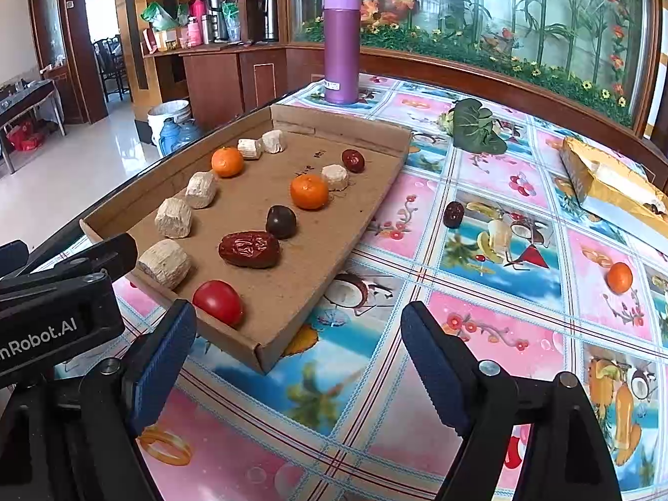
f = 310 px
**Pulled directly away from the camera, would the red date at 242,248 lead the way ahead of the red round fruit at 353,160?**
no

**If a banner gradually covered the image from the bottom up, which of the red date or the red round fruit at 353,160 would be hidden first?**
the red date

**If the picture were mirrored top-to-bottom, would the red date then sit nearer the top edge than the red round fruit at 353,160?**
yes

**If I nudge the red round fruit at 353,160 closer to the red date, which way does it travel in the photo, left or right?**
left

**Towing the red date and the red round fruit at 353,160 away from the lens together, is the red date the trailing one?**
yes

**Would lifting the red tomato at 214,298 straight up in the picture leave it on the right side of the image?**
no

